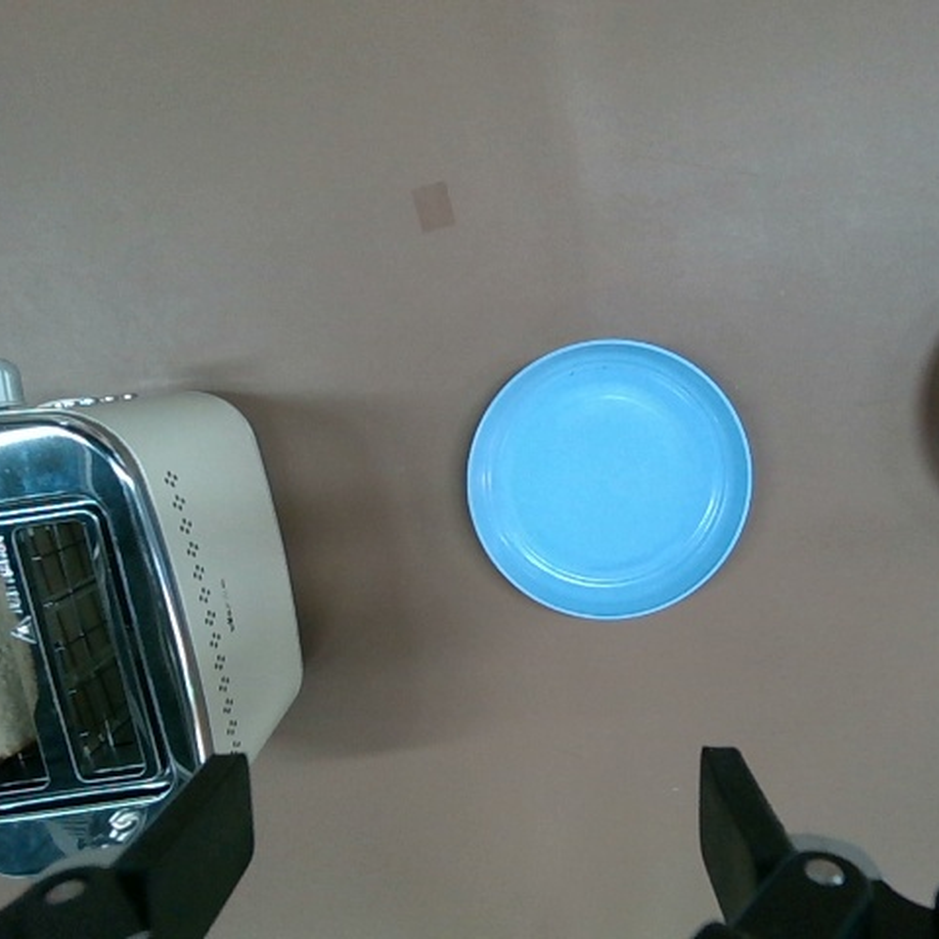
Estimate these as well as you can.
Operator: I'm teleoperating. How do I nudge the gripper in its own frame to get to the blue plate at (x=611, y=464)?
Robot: right by 6.9 cm, up by 3.8 cm, forward by 38.5 cm
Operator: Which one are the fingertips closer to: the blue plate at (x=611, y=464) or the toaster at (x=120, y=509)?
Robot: toaster
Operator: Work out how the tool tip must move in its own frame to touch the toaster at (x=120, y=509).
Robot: left by 19.1 cm, up by 2.8 cm, forward by 20.9 cm
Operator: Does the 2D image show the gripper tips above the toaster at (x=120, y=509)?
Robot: no
